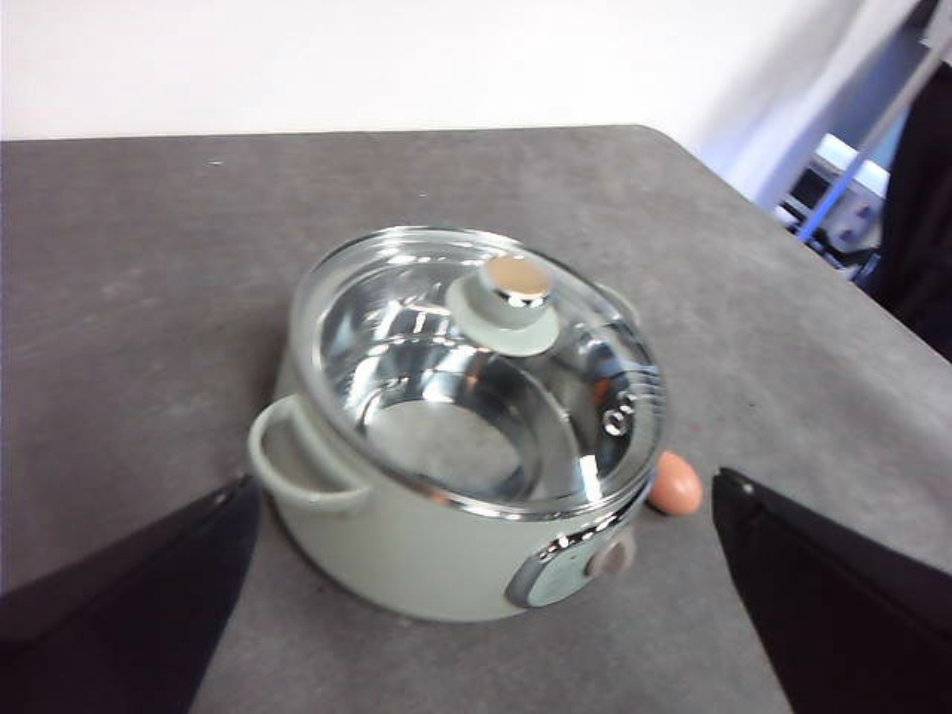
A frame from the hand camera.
- the lid along-axis offset from the fingertips (centimetres): 38
- the pot handle seen at 286,409 sideways distance from gripper (centimetres): left 11
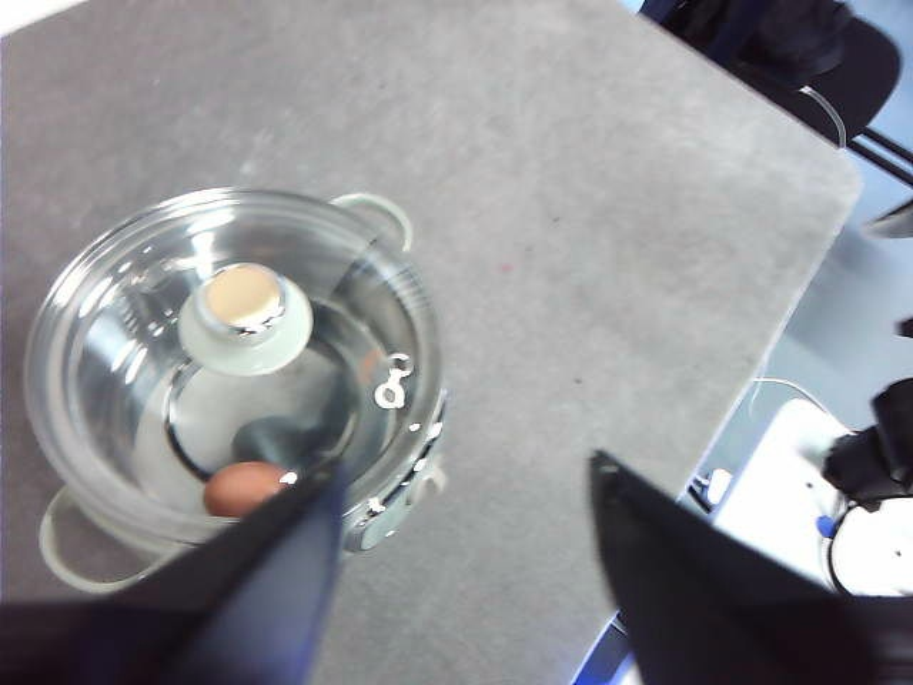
- the egg along-axis offset from the fingertips (centimetres): 25
- the pot handle seen at 350,200 sideways distance from gripper (centimetres): left 9
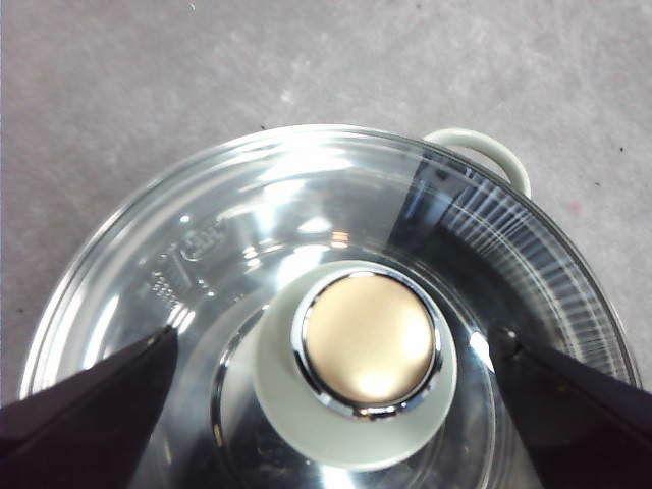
- the pot handle along-axis offset from the fingertips (centimetres): 16
- the lid seen at 202,255 sideways distance from gripper (centimetres): left 7
